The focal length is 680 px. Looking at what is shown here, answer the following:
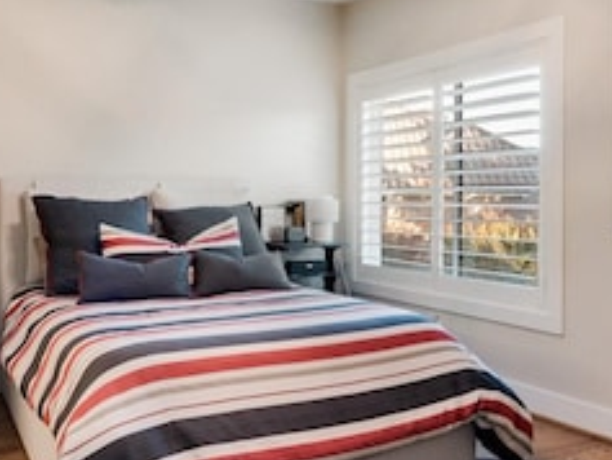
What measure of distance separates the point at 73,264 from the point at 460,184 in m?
2.23

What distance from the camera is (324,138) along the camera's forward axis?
5.01 metres

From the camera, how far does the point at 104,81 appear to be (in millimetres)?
4120

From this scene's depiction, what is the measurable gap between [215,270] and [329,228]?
142 centimetres

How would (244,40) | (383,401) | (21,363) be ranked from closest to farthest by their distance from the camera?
1. (383,401)
2. (21,363)
3. (244,40)

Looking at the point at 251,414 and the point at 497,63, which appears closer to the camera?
the point at 251,414

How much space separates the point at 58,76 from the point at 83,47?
24cm

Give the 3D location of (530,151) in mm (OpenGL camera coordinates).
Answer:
(1178, 426, -3610)

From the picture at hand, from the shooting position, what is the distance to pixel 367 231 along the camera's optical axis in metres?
4.89

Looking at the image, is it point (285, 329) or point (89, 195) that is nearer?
point (285, 329)

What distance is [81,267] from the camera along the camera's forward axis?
3218 millimetres

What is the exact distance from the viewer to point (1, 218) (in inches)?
150

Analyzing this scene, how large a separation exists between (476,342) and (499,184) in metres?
0.94

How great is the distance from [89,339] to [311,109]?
2923 millimetres

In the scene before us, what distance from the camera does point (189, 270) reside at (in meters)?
3.46

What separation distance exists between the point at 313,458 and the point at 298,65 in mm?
3246

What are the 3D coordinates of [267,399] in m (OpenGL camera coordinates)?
(-0.13, -0.54, -2.23)

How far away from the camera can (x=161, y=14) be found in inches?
168

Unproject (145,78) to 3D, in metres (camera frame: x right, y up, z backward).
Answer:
(-1.02, 0.97, -4.26)

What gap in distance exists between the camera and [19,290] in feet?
12.5

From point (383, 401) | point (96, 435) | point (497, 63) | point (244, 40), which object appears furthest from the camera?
point (244, 40)

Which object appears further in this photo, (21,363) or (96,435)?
(21,363)

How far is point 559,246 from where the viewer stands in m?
3.47
